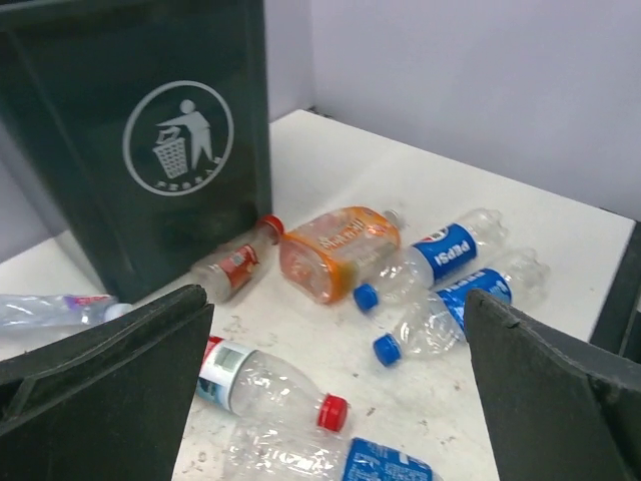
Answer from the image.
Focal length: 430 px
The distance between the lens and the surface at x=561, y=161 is 0.723 meters.
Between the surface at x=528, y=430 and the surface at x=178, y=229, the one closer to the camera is the surface at x=528, y=430.
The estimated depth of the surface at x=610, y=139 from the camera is 0.654 meters.
